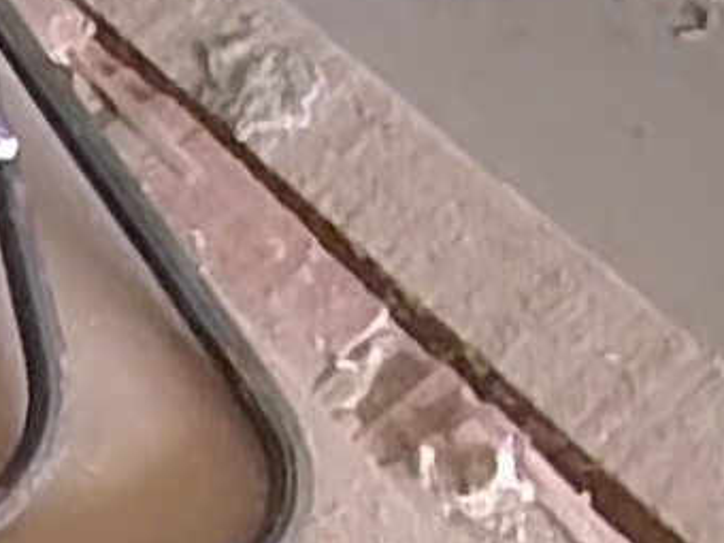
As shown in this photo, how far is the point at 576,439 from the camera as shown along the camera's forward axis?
310 mm

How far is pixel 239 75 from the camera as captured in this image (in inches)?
13.36

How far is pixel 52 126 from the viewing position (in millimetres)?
290

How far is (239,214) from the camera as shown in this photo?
305 millimetres

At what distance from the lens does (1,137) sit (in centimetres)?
26.9

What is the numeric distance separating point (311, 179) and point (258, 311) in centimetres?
4.5

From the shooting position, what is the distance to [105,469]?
274mm

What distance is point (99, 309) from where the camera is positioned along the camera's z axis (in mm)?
285

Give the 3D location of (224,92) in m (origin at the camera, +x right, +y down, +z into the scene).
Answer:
(-0.028, -0.037, 0.337)

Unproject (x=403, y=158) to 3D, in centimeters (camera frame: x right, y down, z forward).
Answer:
(0.8, -2.3, 33.8)

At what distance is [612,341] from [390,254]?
4.5 cm

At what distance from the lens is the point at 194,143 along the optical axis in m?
0.311

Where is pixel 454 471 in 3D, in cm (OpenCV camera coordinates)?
(1.5, 3.3, 28.3)

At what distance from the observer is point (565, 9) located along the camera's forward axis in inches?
65.11
